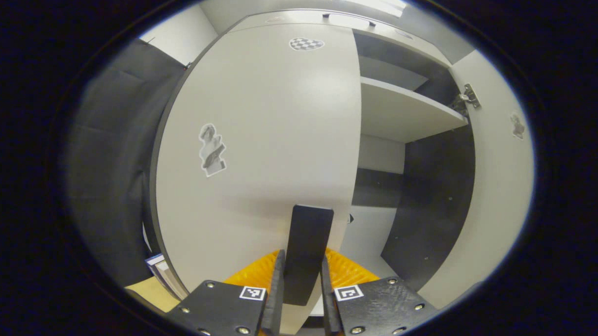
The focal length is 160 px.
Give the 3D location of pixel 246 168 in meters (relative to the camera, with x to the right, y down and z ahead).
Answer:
(-0.052, 0.000, 0.151)

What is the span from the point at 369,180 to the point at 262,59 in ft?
1.447

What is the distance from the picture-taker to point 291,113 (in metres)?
0.151

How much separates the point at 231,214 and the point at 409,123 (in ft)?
1.277

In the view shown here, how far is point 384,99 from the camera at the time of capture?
0.714ft

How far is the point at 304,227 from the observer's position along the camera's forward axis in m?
0.110

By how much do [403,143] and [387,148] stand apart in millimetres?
74

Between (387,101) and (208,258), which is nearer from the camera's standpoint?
(208,258)

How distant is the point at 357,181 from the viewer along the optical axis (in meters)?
0.446

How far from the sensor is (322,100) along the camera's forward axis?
149 millimetres

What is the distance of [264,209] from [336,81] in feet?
0.573

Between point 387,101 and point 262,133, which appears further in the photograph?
point 387,101

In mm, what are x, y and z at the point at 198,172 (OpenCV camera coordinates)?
(-116, 5, 155)

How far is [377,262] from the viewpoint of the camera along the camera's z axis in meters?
0.409

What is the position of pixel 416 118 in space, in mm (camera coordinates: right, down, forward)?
(244, -119, 243)

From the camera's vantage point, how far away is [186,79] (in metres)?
0.170

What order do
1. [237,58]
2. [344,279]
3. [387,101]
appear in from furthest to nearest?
[387,101]
[237,58]
[344,279]

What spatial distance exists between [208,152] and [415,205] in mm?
491

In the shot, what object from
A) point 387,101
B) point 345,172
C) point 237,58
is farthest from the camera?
point 387,101

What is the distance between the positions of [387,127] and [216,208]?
1.326 feet

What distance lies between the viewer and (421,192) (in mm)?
328

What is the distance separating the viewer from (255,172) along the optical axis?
0.150 meters

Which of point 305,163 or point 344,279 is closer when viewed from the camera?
point 344,279
